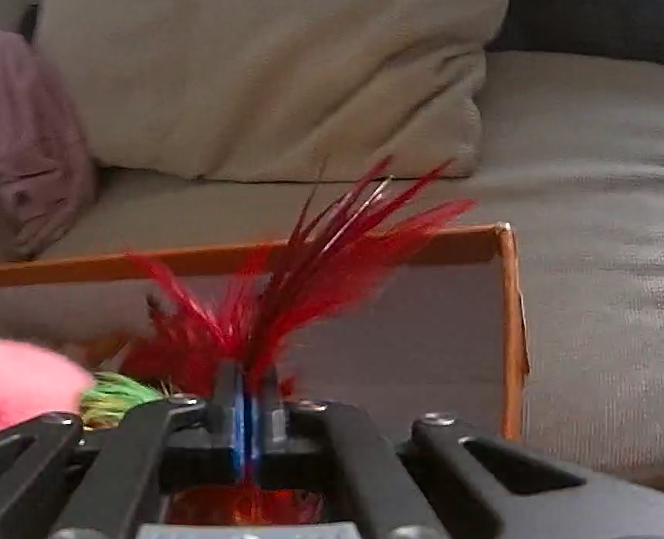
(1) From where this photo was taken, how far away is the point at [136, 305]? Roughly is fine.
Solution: 25 cm
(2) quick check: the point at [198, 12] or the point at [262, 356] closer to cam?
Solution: the point at [262, 356]
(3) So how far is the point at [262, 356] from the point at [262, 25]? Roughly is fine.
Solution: 30 cm
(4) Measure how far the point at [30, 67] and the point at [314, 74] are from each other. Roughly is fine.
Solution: 26 cm
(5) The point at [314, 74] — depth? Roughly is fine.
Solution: 36 cm
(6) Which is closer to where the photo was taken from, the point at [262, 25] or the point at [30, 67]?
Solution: the point at [262, 25]
